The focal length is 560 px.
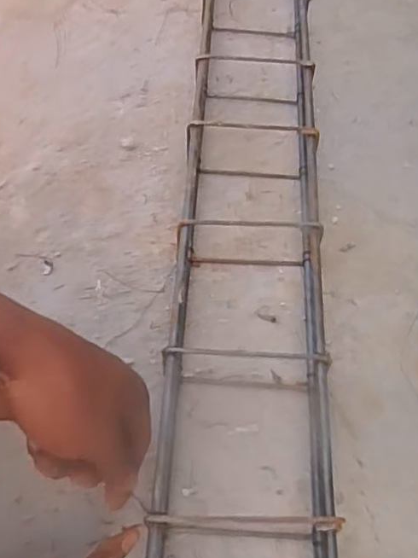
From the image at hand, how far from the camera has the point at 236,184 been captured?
0.657 m

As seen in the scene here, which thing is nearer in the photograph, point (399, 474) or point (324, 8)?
point (399, 474)

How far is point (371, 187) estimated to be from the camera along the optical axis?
2.171 ft

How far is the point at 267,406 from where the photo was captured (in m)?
0.524

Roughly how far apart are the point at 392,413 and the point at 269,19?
60.8 cm

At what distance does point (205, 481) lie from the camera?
1.613ft

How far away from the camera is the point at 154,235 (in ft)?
2.025

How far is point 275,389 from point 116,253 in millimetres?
221

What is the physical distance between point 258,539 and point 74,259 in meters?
0.326

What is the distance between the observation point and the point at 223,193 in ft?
2.132

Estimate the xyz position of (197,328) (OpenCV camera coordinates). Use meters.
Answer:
(-0.011, 0.048, 0.564)

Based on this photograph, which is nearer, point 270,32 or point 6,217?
point 6,217

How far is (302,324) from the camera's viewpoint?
0.565m

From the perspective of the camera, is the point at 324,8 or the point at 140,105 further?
the point at 324,8

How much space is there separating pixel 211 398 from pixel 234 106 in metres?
0.403

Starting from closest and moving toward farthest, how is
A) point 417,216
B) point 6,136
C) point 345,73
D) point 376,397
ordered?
1. point 376,397
2. point 417,216
3. point 6,136
4. point 345,73

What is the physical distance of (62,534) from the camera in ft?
1.539

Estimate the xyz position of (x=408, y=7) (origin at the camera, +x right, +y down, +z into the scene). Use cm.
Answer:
(31.3, -42.7, 84.8)

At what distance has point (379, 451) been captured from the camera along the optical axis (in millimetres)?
500

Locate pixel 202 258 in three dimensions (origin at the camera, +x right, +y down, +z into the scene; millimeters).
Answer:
(-6, -22, 601)

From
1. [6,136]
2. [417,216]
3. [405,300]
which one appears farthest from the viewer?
[6,136]

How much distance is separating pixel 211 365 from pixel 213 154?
26.9cm

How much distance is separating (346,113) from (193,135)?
0.795 ft
